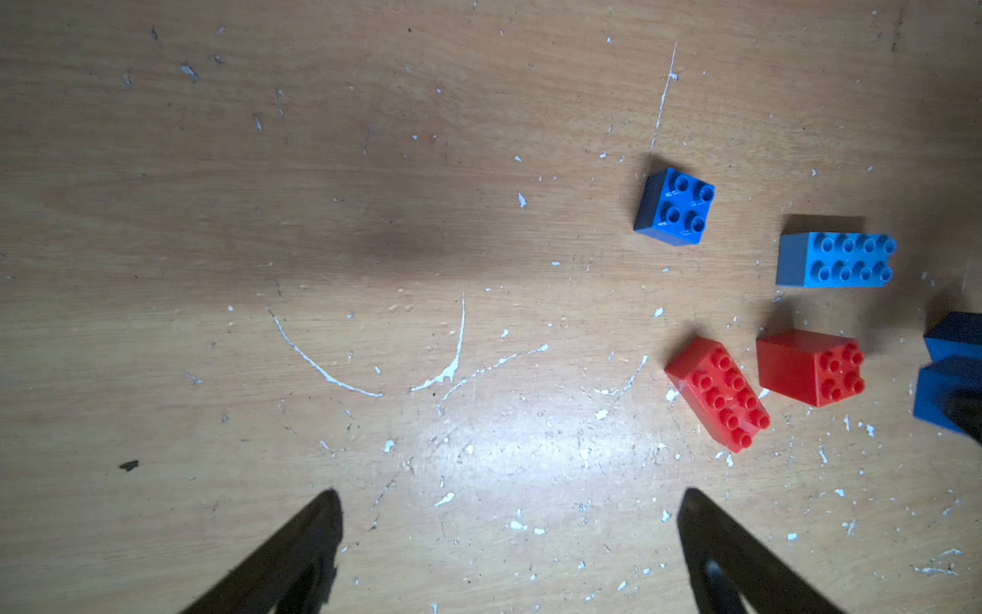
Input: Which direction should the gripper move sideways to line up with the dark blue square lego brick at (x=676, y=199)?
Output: right
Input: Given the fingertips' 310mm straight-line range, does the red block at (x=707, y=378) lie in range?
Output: Yep
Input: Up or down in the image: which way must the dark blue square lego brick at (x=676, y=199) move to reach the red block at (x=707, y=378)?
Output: down
